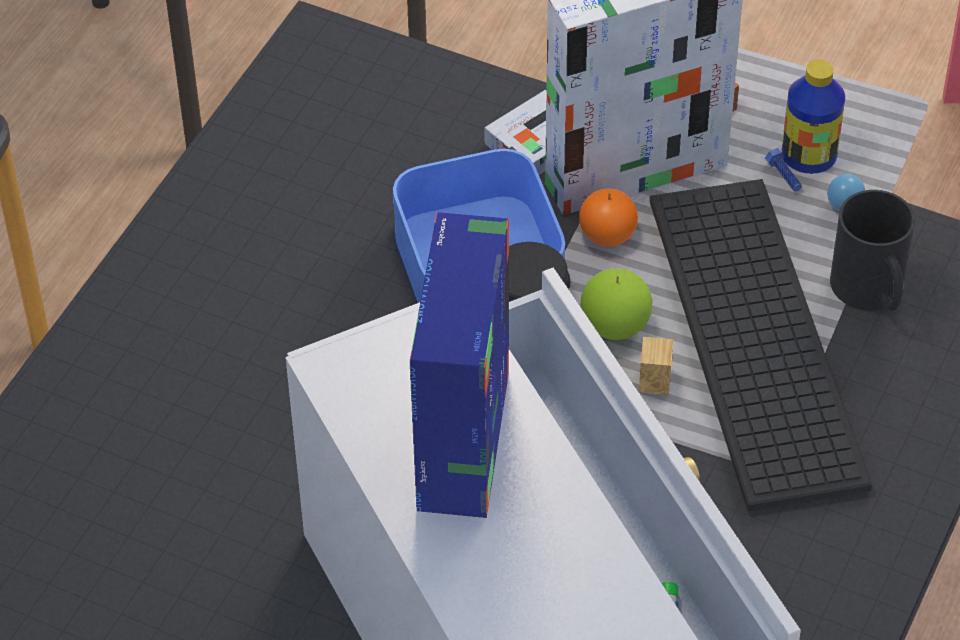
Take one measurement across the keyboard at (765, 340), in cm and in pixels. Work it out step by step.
Actual size ≈ 13.3 cm
Edge pixels: (700, 362), (814, 325)
Size in the image = √((814 - 700)² + (362 - 325)²) = 120 px
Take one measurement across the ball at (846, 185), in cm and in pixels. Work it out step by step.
Actual size ≈ 4.1 cm
Edge pixels: (829, 200), (857, 177)
Size in the image = √((857 - 829)² + (200 - 177)²) = 36 px
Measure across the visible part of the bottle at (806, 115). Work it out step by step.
Actual size ≈ 6.1 cm
Edge pixels: (786, 113), (841, 119)
Size in the image = √((841 - 786)² + (119 - 113)²) = 55 px
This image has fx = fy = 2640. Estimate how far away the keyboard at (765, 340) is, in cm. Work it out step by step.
Distance from the camera = focal length · actual size / size in the image = 2640 · 13.3 / 120 = 292.6 cm
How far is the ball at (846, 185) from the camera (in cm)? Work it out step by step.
Distance from the camera = focal length · actual size / size in the image = 2640 · 4.1 / 36 = 300.7 cm
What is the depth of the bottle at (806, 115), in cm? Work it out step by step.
Distance from the camera = focal length · actual size / size in the image = 2640 · 6.1 / 55 = 292.8 cm
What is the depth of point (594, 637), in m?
2.25
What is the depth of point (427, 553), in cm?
231.1
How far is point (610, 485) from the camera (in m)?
2.52
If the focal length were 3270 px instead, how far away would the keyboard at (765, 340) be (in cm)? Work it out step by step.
Distance from the camera = focal length · actual size / size in the image = 3270 · 13.3 / 120 = 362.4 cm
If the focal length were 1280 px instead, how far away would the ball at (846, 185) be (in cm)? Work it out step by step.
Distance from the camera = focal length · actual size / size in the image = 1280 · 4.1 / 36 = 145.8 cm
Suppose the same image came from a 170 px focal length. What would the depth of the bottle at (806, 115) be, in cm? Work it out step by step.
Distance from the camera = focal length · actual size / size in the image = 170 · 6.1 / 55 = 18.9 cm
